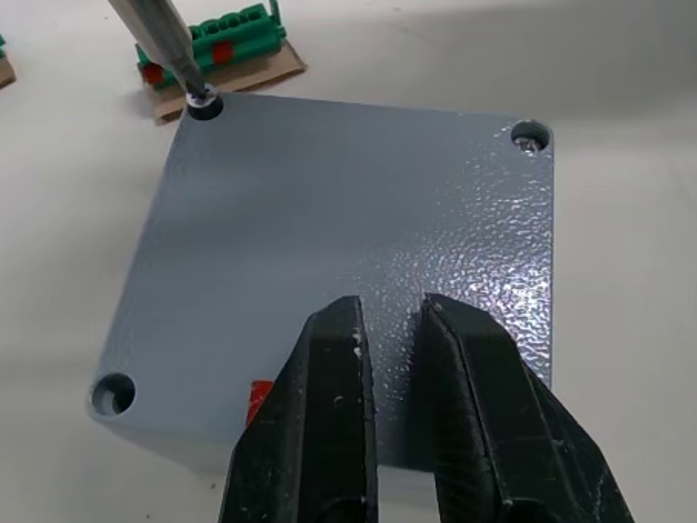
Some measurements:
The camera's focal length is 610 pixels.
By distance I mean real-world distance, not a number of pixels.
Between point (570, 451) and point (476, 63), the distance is 175 millimetres.
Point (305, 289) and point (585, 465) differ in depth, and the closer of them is point (585, 465).
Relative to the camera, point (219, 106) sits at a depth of 120 millimetres.
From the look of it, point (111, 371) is 100 millimetres from the camera.
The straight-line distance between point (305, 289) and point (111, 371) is 35 millimetres.
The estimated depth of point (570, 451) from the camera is 66 millimetres.
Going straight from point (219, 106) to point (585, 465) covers 92 millimetres.
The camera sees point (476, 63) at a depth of 214 millimetres.
